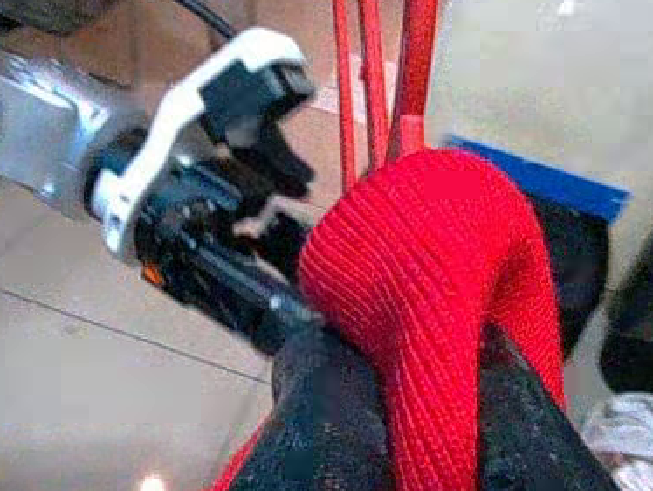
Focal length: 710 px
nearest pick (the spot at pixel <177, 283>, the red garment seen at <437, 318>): red garment seen at <437, 318>
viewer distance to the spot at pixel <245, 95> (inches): 11.5
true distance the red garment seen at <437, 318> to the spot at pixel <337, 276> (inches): 0.5
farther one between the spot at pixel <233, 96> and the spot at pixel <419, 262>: spot at pixel <233, 96>
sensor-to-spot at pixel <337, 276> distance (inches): 3.0
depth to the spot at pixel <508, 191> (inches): 3.3
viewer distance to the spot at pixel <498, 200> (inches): 3.2
